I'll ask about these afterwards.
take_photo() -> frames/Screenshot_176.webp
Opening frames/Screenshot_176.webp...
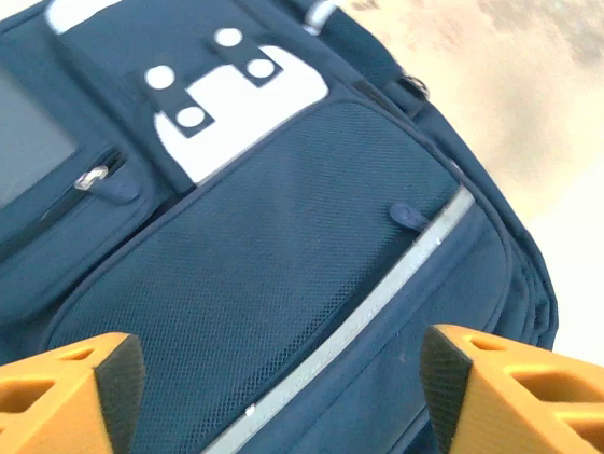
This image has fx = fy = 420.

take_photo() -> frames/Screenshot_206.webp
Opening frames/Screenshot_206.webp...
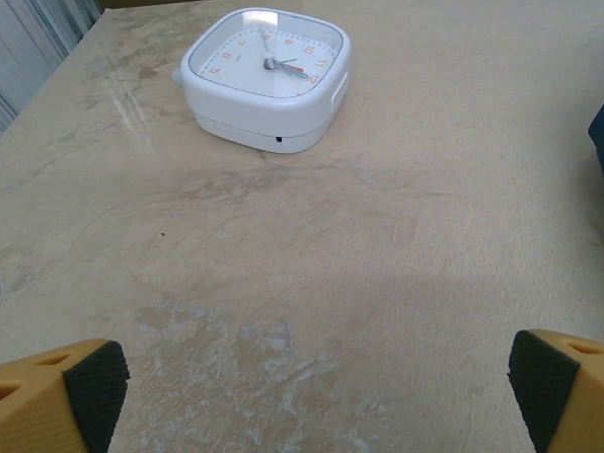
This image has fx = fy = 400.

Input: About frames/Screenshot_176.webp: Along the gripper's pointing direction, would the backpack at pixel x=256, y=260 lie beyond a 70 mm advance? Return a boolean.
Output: true
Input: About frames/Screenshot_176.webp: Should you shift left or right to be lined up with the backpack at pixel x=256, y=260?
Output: left
